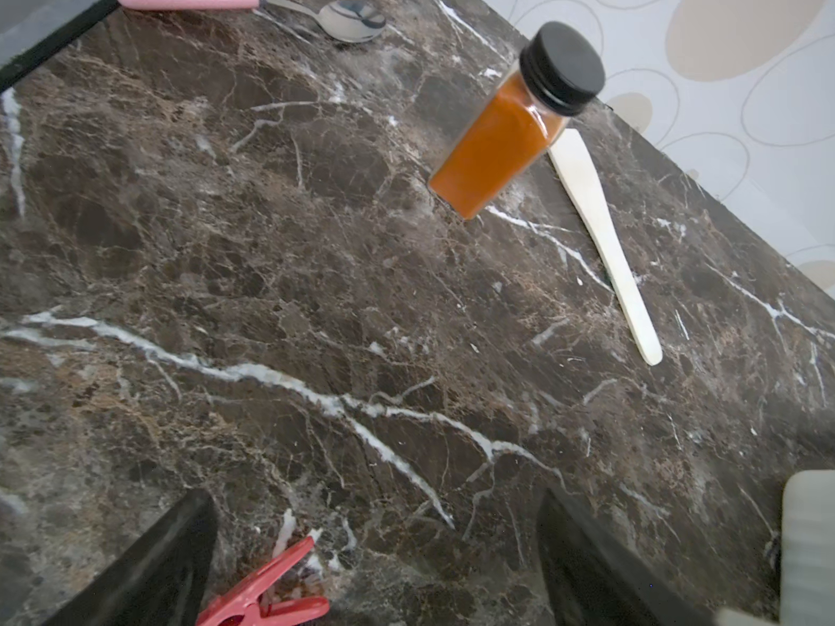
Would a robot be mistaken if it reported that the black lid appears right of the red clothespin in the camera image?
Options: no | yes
no
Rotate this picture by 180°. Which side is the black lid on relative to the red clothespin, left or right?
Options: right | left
left
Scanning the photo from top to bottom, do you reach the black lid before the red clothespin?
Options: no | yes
yes
